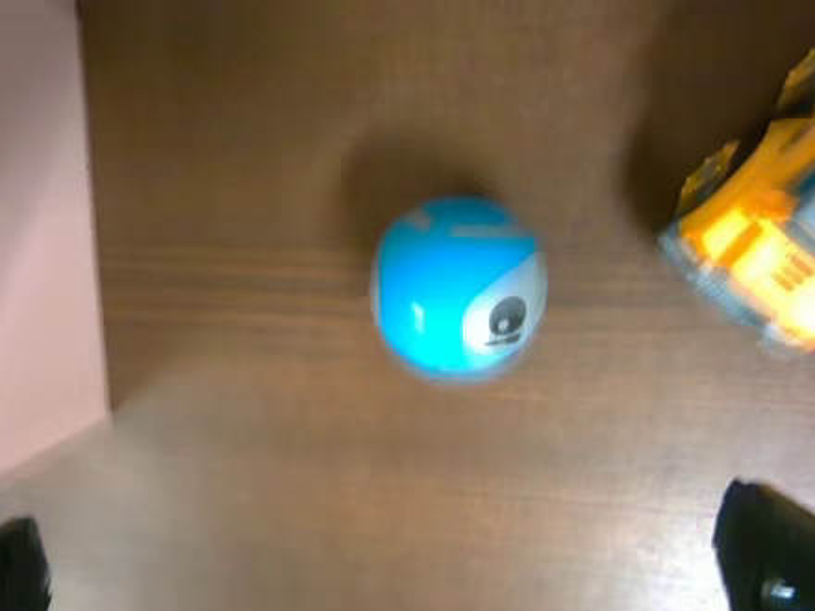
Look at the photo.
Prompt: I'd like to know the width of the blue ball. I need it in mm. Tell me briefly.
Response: Maybe 55 mm.

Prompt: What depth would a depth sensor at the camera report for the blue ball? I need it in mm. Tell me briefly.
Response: About 181 mm from the camera.

